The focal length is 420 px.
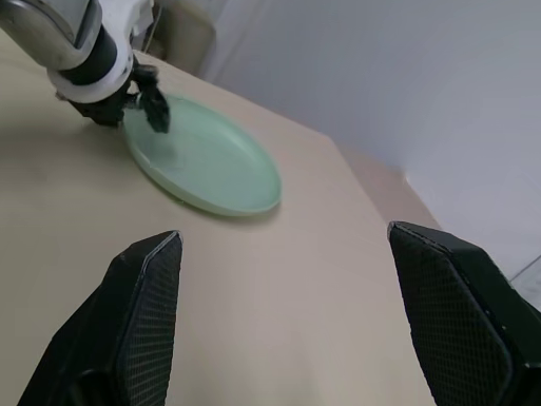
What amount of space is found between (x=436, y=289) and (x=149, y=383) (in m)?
0.054

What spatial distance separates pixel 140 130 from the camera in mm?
407

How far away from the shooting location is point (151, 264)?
76mm

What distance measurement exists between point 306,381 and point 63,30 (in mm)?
282

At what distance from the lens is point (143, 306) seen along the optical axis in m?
0.068

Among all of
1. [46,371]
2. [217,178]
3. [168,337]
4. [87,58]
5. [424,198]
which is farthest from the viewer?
[424,198]

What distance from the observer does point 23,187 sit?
0.929ft

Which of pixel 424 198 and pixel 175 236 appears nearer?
pixel 175 236

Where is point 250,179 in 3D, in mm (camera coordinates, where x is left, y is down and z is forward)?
(23, -26, 478)

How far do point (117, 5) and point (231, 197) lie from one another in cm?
19.8

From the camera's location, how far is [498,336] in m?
0.062

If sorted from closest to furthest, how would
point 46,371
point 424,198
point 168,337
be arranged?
point 46,371, point 168,337, point 424,198

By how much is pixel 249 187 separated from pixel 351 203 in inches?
7.79

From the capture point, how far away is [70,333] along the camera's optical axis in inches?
2.41

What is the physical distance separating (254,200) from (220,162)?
62mm

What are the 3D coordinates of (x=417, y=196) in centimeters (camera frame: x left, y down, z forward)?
(-27.4, -1.1, 79.7)

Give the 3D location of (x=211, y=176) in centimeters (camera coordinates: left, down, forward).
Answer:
(6.2, -2.7, 43.2)

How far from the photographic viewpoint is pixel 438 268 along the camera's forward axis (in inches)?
3.05

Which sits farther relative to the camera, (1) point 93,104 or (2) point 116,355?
(1) point 93,104

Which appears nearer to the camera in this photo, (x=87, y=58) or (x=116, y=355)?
(x=116, y=355)

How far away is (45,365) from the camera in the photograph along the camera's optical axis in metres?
0.058

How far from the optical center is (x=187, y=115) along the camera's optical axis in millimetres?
499
